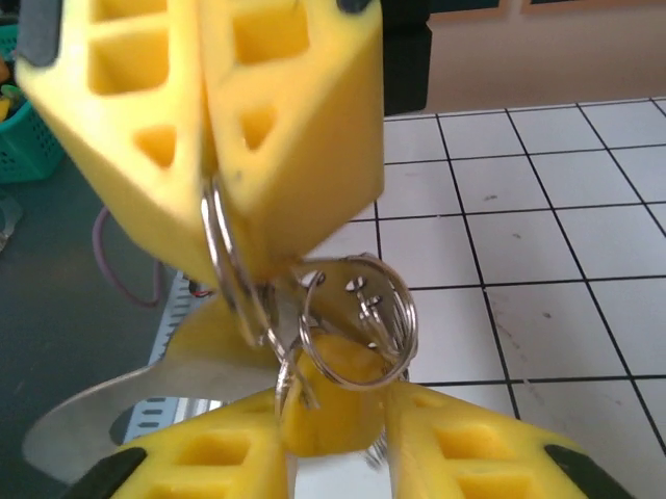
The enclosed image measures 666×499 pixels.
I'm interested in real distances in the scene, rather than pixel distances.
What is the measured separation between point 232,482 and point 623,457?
360 mm

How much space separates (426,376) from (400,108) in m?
0.284

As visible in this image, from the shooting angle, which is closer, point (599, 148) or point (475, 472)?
point (475, 472)

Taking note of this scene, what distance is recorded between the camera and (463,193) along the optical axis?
495 mm

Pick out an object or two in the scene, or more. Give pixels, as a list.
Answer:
- keyring [358, 322]
- flat silver key [105, 411]

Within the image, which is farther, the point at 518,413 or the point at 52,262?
the point at 52,262

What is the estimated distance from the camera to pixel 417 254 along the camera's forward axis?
444 millimetres

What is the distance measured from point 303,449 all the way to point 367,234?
15.70 inches

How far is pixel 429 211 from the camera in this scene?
0.482 metres

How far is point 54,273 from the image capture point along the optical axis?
0.474m

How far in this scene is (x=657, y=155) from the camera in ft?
1.658

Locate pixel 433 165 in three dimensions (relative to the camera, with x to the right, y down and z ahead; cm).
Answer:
(13.1, -11.4, 53.3)

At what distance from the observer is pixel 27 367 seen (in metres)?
0.400

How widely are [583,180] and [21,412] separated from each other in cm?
64.1

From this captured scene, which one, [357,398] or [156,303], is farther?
[156,303]

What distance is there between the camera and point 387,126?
1.961 ft

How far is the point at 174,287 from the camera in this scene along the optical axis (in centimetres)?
44.5

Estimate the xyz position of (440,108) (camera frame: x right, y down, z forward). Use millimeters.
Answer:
(175, -236, 665)
